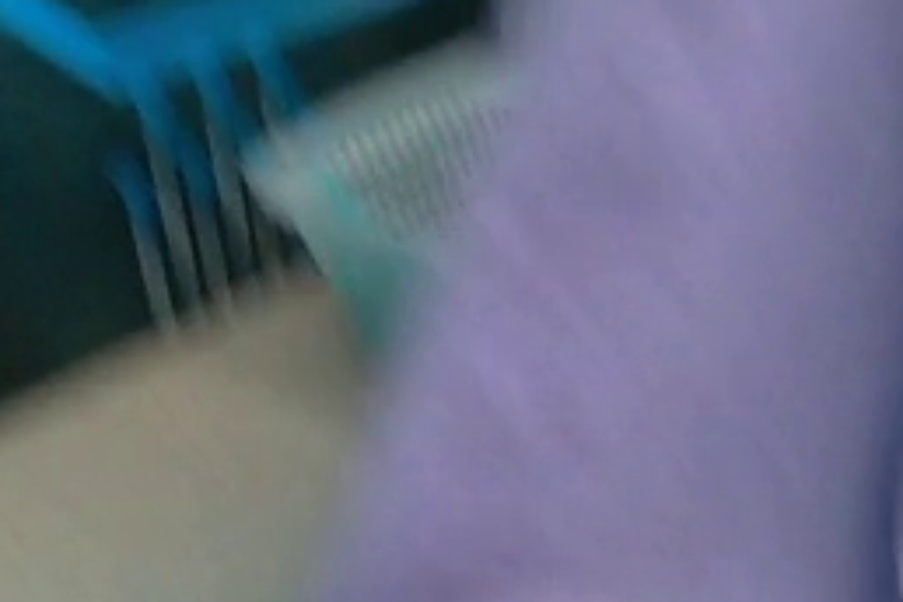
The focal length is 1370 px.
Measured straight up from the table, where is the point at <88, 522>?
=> about 0.000 m
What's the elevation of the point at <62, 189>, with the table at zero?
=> about 0.101 m
